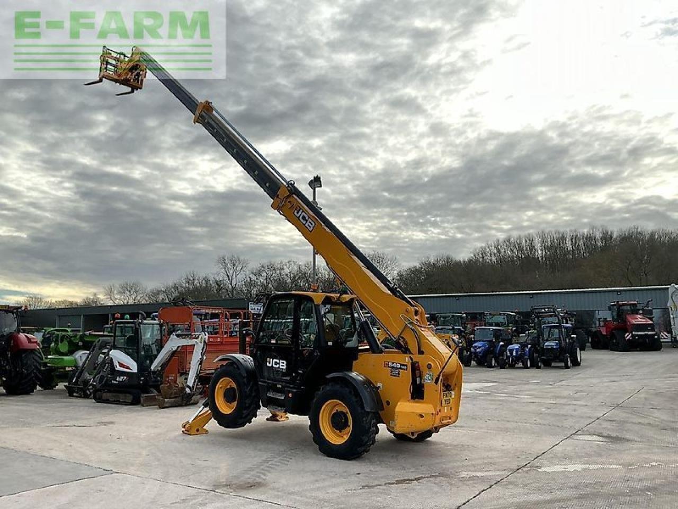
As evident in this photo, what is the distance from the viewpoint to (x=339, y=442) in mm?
7945

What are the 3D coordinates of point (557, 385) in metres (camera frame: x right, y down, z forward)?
(6.57, 3.93, 17.66)

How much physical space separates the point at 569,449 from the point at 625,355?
2397 centimetres

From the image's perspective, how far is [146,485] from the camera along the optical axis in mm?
6547

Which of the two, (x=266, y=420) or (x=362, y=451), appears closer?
(x=362, y=451)

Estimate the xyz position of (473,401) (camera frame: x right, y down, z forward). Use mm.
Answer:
(3289, 3573, 14328)

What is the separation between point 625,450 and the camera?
856 centimetres

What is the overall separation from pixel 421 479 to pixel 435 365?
1469 mm

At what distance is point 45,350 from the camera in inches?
858

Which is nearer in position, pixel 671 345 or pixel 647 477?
pixel 647 477

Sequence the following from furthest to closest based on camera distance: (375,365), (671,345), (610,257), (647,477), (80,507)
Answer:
(610,257)
(671,345)
(375,365)
(647,477)
(80,507)

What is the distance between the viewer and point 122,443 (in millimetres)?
8969

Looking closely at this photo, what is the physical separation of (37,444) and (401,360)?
5.61 m

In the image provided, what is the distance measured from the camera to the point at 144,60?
12.5 meters

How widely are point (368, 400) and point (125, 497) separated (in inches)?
123

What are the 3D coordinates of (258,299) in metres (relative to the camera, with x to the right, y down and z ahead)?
(-1.32, 0.74, 9.57)

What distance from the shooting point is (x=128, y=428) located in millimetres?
10398

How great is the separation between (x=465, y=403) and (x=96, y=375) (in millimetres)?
9447

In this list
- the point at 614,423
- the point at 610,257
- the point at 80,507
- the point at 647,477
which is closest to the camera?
the point at 80,507

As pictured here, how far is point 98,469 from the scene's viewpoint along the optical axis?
7199 millimetres

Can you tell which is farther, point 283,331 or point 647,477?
point 283,331

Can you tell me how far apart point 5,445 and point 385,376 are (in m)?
5.70

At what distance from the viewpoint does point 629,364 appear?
24234 mm
